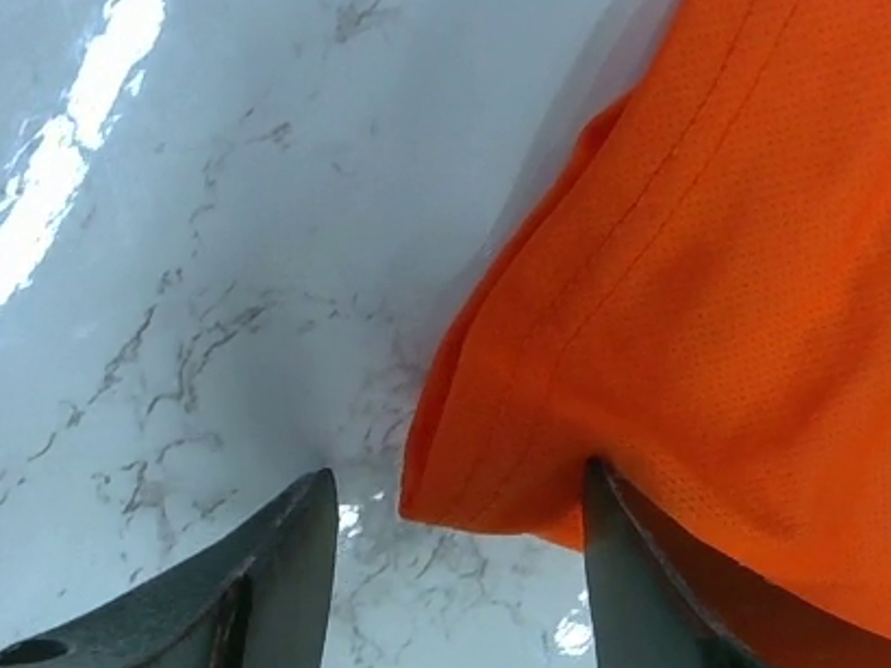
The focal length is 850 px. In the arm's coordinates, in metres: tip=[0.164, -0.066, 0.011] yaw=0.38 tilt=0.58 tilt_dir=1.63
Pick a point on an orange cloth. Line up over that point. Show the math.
Orange cloth: pixel (826, 283)
Going straight down, the gripper lands at: (453, 491)
Error right in the image ~ 0.065 m
Error up in the image ~ 0.036 m
Image right, in the arm's axes = (cos(yaw), sin(yaw)) = (cos(0.38), sin(0.38)) = (0.929, 0.371)
Image up, in the arm's axes = (-sin(yaw), cos(yaw)) = (-0.371, 0.929)
Move = error right * image right + error up * image up = 0.065 * (0.929, 0.371) + 0.036 * (-0.371, 0.929) = (0.047, 0.058) m
Target = tip + move = (0.164, -0.066) + (0.047, 0.058) = (0.211, -0.008) m
Length of the move = sqrt(0.047**2 + 0.058**2) = 0.075 m
Already lined up (within 0.02 m)? 0.075 >= 0.02, so no
